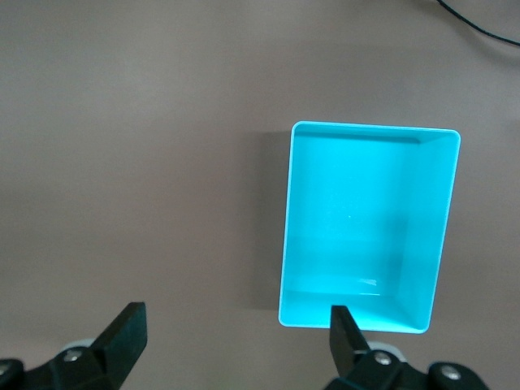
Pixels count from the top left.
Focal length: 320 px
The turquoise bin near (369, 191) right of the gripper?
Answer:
yes
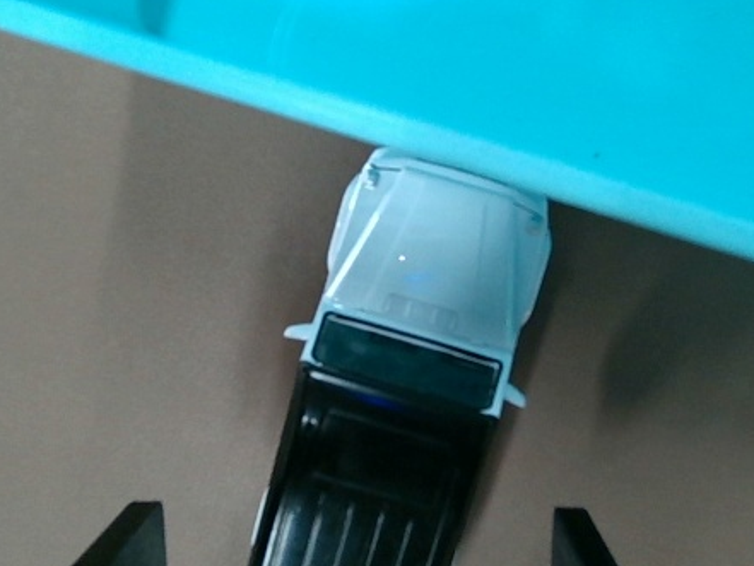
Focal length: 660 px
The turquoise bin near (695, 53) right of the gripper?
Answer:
yes
